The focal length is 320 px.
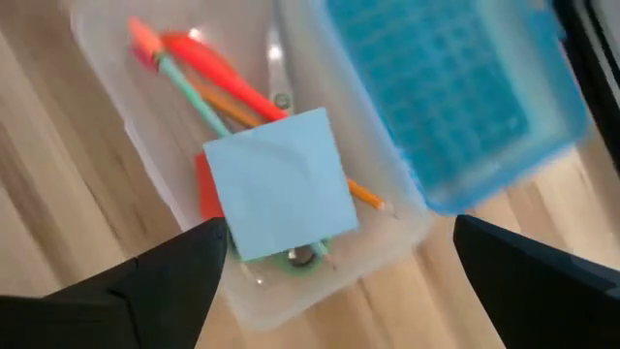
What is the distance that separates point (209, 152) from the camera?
7.19 inches

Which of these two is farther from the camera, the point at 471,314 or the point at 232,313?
the point at 471,314

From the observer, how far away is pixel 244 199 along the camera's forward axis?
7.21 inches

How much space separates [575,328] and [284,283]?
7.15 inches

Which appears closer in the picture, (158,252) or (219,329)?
(158,252)

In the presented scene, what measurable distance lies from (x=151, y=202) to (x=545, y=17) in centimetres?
32.3

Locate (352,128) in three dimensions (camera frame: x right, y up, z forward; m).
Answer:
(0.026, 0.033, 0.220)

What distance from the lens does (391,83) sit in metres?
0.23

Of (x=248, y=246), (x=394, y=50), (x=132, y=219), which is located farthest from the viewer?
(x=394, y=50)

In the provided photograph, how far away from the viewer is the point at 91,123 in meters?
0.20

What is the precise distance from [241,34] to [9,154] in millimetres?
167

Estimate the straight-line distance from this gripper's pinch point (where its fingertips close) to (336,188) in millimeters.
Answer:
77

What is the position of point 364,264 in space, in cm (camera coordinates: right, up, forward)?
(3.7, -6.5, 23.0)

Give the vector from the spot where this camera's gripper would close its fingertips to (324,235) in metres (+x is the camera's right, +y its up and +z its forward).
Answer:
(-0.005, -0.017, 0.078)

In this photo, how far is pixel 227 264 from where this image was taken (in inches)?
8.53

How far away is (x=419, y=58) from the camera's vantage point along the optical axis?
23.1cm

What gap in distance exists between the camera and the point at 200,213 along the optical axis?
21.1 cm

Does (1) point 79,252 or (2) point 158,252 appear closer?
(2) point 158,252

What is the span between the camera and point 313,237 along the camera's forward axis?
0.19 meters

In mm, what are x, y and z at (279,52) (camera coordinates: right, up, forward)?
(-24, 84, 214)

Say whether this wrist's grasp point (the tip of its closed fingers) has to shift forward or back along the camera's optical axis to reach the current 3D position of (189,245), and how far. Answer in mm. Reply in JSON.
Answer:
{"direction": "back", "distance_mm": 28}

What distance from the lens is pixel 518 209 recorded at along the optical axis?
0.25 metres

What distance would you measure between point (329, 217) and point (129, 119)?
0.15 metres

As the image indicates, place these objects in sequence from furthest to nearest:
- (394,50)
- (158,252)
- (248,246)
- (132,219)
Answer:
1. (394,50)
2. (132,219)
3. (248,246)
4. (158,252)

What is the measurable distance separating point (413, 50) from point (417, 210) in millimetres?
118

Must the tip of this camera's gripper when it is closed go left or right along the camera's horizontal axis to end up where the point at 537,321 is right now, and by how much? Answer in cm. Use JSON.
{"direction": "right", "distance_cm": 4.1}

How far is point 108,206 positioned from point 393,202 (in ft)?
0.64
